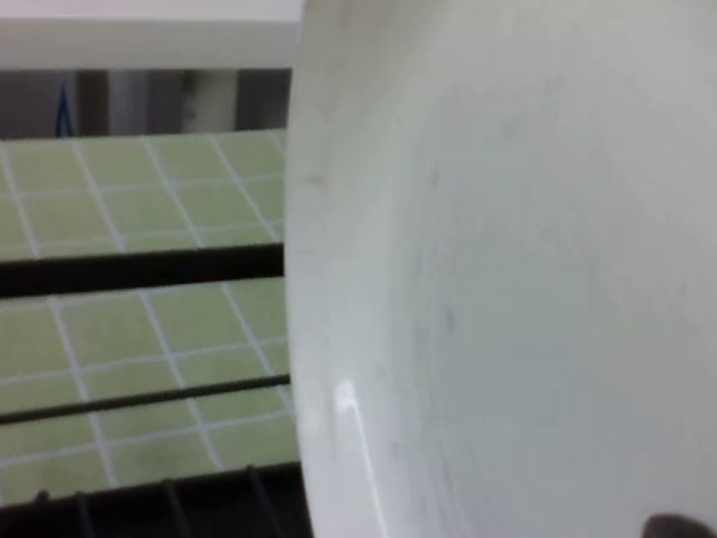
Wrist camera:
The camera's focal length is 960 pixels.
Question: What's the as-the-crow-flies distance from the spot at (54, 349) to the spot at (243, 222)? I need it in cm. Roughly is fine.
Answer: ~12 centimeters

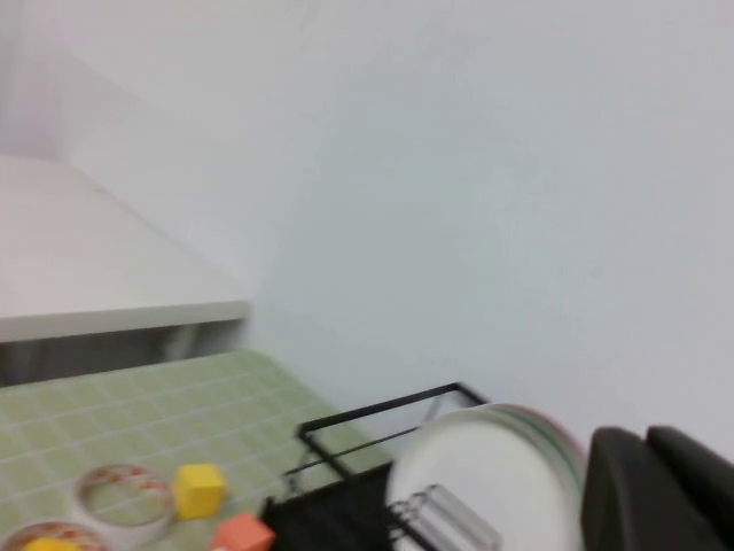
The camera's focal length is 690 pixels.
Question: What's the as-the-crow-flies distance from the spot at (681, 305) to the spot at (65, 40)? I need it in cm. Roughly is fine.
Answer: ~119 centimeters

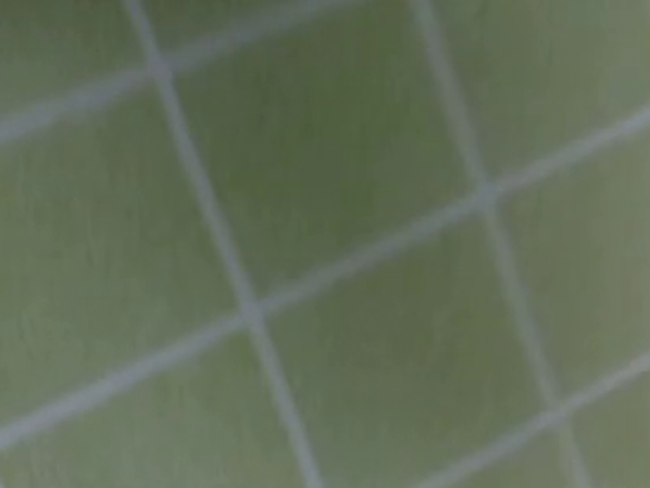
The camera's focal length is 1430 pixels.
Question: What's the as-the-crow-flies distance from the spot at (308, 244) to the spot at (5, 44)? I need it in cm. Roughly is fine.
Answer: ~6 centimeters

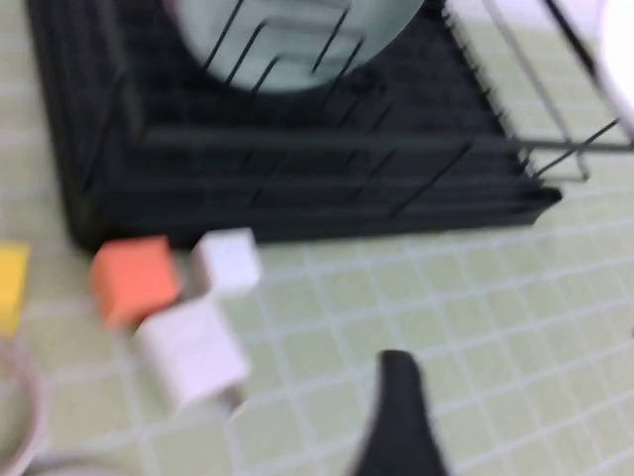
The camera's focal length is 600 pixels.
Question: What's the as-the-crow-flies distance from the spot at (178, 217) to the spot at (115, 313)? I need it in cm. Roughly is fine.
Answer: ~7 centimeters

